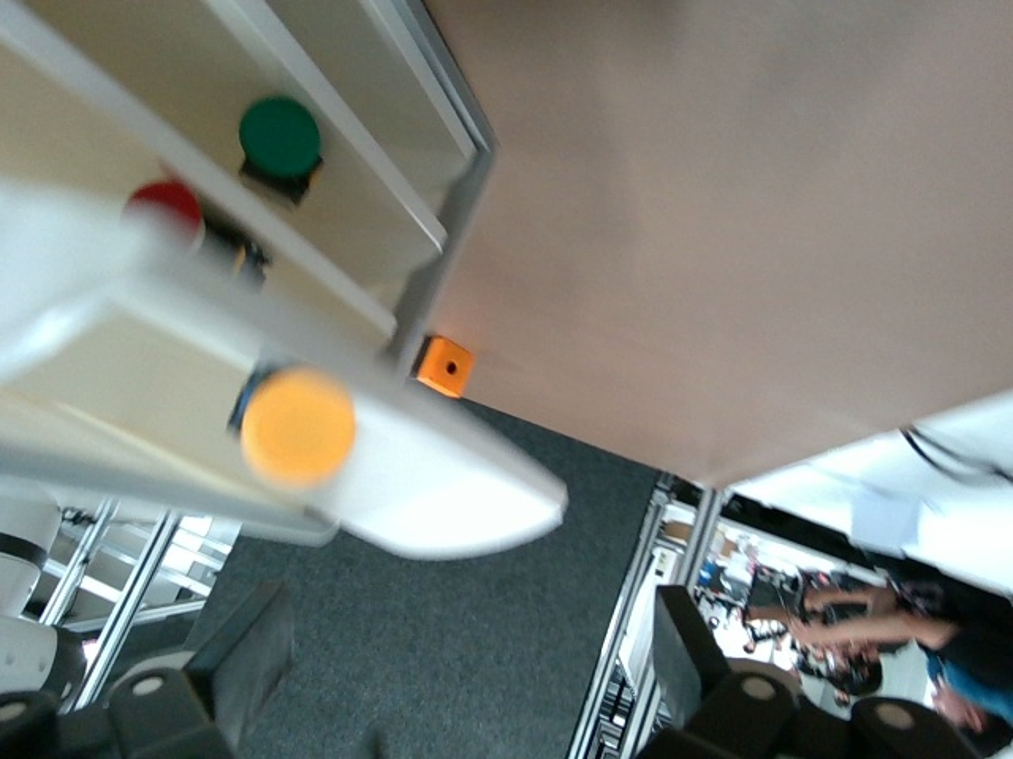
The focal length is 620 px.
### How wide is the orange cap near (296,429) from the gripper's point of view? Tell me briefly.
About 1.6in.

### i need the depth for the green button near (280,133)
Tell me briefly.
Looks like 12.1in.

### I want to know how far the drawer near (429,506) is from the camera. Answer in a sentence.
Its depth is about 11.9in.

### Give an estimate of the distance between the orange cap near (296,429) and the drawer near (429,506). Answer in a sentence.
It's about 4.1in.

